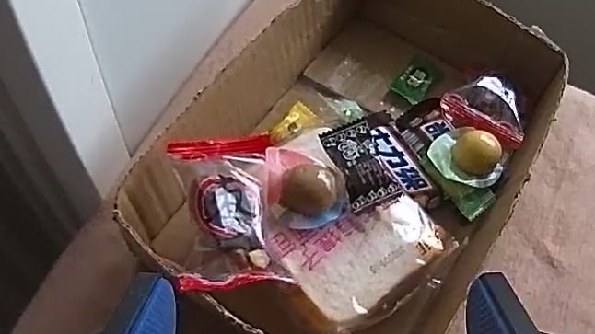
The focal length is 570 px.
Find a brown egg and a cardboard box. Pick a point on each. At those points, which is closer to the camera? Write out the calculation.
Brown egg: at (313, 186), depth: about 28.7 cm
Cardboard box: at (390, 7), depth: about 41.5 cm
Comparison: 28.7 < 41.5
Closer: brown egg
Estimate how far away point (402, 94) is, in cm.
38.1
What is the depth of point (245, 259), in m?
0.252
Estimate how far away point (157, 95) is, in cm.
37.2
